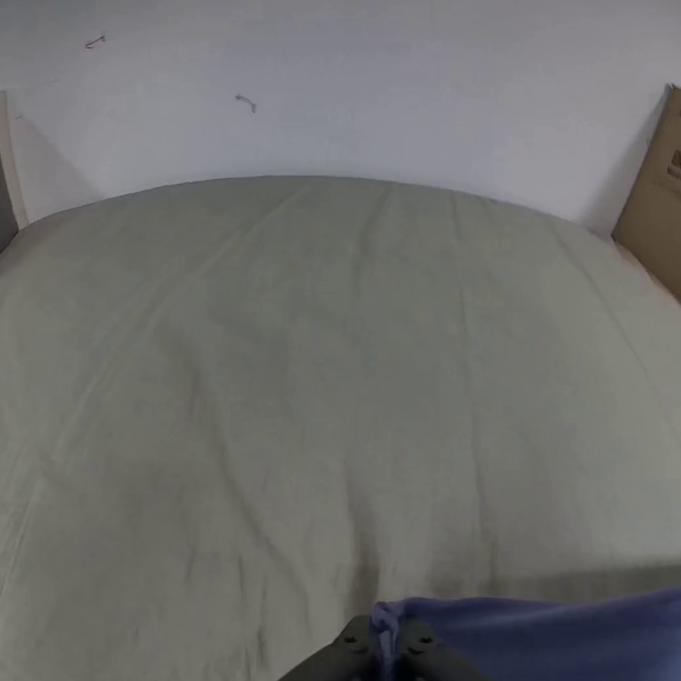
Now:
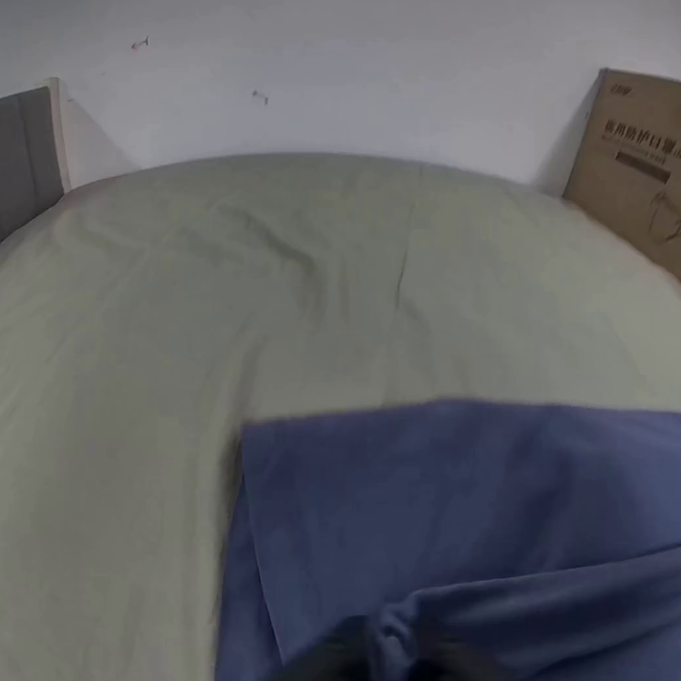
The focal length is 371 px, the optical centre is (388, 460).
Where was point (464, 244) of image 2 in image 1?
[545, 437]
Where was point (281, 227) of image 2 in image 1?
[238, 419]
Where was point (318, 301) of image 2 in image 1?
out of view
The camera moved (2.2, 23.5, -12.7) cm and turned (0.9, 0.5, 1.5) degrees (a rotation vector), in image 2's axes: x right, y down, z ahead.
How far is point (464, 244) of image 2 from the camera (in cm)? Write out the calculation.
Same point in image 1: (545, 437)
Lens distortion: too large to triangulate
Depth by eye ≈ 37.9 cm
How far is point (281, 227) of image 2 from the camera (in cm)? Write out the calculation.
Same point in image 1: (238, 419)
Lens distortion: too large to triangulate
Depth by eye ≈ 34.5 cm
